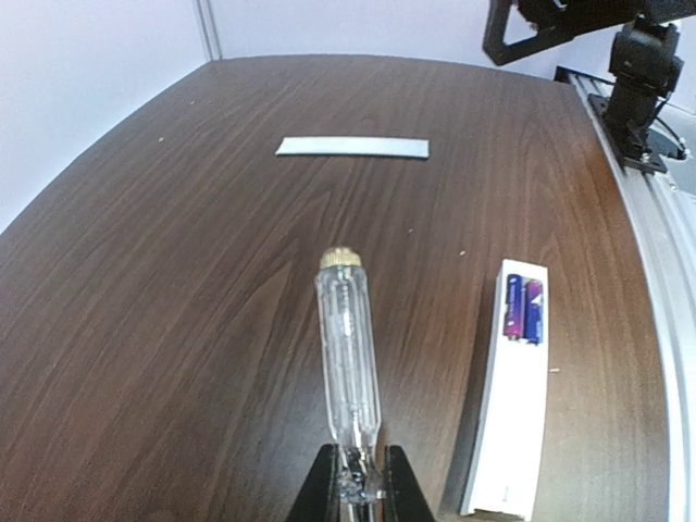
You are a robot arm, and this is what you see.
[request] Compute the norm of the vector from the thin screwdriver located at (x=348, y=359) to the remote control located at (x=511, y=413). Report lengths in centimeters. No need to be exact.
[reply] About 10 cm.
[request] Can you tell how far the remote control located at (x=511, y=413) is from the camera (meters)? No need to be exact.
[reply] The camera is 0.15 m from the remote control located at (x=511, y=413).
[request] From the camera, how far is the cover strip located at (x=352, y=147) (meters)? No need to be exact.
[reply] 0.35 m from the camera.
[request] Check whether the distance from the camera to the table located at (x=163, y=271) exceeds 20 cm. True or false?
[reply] true
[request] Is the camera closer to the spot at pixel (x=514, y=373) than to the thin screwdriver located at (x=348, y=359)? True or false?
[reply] false
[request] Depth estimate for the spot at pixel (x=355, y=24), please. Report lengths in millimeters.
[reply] Its depth is about 571 mm.
